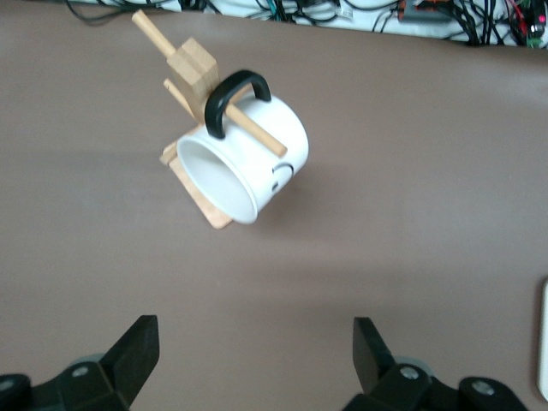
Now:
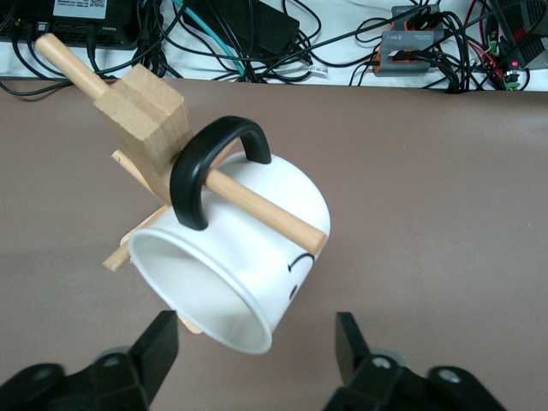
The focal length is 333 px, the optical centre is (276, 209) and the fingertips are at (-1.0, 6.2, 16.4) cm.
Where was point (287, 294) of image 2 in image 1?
[270, 186]
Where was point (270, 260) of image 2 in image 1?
[258, 162]
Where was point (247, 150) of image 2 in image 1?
[256, 91]
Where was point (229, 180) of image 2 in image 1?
[238, 111]
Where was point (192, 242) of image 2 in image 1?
[215, 146]
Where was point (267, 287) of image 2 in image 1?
[257, 178]
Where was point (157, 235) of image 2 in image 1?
[195, 141]
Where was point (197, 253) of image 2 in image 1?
[217, 153]
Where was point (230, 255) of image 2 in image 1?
[236, 156]
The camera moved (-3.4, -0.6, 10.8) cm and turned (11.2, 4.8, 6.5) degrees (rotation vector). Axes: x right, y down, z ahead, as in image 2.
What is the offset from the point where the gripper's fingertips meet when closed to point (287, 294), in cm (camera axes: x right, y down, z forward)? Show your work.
Match in image 1: (270, 186)
Lens distortion: small
Without the rotation = (270, 186) rotated by (-11.2, -4.8, -6.5) degrees = (243, 254)
Parallax in x = 243 − 287 = -44 px
Pixels from centre = 243 − 276 = -33 px
Depth = (focal length × move right − pixels from centre × move ahead) / parallax = (333 × (-3.4) − (-33) × 10.8) / (-44) = (-1132.2 − (-356.4)) / (-44) = -775.8 / (-44) = 17.6 cm
Right of the camera = (x − centre x) × depth / focal length = (287 − 276) × 17.6 / 333 = 0.6 cm
Down from the camera = (y − centre y) × depth / focal length = (294 − 209) × 17.6 / 333 = 4.5 cm
Offset = (right, down, depth) − fingertips = (0.6, 4.5, 17.6) − (-1.0, 6.2, 16.4) = (1.6, -1.7, 1.2) cm
Between the fingers? maybe
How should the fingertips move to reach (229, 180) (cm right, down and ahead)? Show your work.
Match in image 1: (238, 111)
Lens distortion: small
Without the rotation = (238, 111) rotated by (-11.2, -4.8, -6.5) degrees = (204, 184)
Parallax in x = 204 − 229 = -25 px
Pixels from centre = 204 − 276 = -72 px
Depth = (focal length × move right − pixels from centre × move ahead) / parallax = (333 × (-3.4) − (-72) × 10.8) / (-25) = (-1132.2 − (-777.6)) / (-25) = -354.6 / (-25) = 14.2 cm
Right of the camera = (x − centre x) × depth / focal length = (229 − 276) × 14.2 / 333 = -2.0 cm
Down from the camera = (y − centre y) × depth / focal length = (180 − 209) × 14.2 / 333 = -1.2 cm
Offset = (right, down, depth) − fingertips = (-2.0, -1.2, 14.2) − (-1.0, 6.2, 16.4) = (-1.0, -7.4, -2.2) cm
Between the fingers? no
